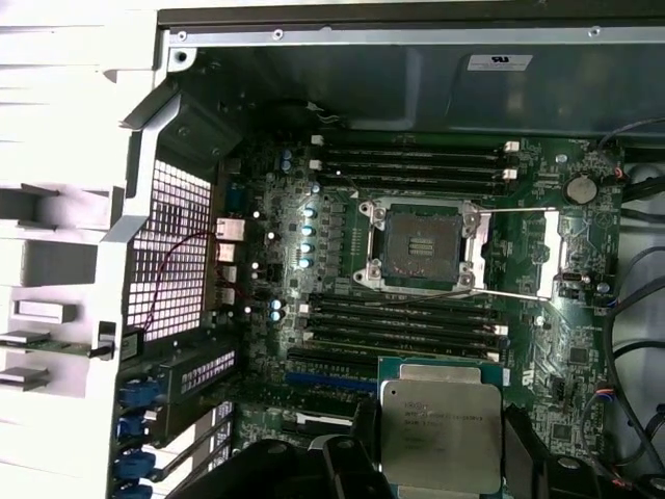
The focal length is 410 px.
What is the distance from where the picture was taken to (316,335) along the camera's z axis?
0.292 meters

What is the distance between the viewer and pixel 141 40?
18.8 cm

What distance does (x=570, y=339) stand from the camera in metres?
0.266

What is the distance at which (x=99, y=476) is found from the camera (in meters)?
0.189

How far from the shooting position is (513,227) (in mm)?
275

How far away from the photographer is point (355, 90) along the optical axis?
0.237 m

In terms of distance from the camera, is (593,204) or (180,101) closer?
(180,101)

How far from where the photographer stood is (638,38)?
6.03 inches

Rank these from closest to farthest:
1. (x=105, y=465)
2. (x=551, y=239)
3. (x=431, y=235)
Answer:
(x=105, y=465) < (x=551, y=239) < (x=431, y=235)

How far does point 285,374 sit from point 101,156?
23.7cm

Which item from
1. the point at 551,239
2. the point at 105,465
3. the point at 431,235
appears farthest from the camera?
the point at 431,235

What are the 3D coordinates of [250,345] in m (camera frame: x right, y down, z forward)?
(-0.060, 0.066, 0.308)

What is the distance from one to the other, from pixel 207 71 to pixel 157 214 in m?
0.081

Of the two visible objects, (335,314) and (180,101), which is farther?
(335,314)

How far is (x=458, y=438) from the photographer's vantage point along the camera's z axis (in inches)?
5.45

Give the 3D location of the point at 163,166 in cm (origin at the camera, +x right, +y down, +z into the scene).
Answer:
(-9.3, -5.0, 22.8)

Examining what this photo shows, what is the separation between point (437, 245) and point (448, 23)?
0.487 ft

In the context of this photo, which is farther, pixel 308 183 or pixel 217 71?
pixel 308 183

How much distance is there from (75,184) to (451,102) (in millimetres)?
309

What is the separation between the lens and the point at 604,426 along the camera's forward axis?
0.261 meters

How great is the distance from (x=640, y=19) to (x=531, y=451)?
15.9cm

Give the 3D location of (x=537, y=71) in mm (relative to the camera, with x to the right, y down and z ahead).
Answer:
(99, -89, 195)

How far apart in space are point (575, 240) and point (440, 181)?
0.096m
